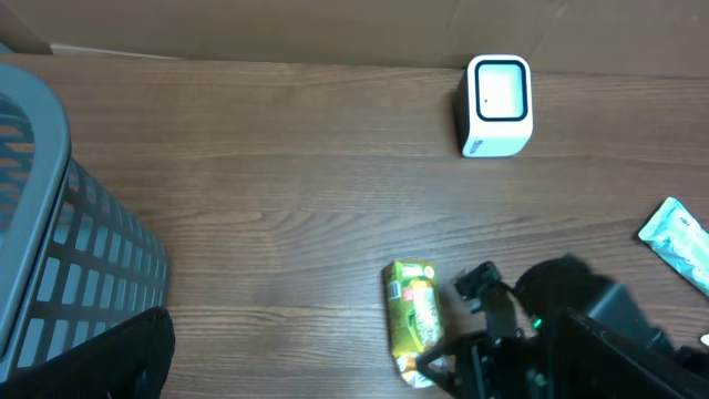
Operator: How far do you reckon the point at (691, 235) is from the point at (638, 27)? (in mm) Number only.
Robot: 309
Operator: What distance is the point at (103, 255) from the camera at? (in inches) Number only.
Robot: 11.2
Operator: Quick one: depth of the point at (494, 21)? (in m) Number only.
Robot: 0.513
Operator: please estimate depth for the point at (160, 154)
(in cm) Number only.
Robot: 50.8
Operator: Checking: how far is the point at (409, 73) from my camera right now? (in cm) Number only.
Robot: 58.3
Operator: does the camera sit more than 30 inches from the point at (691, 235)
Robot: no
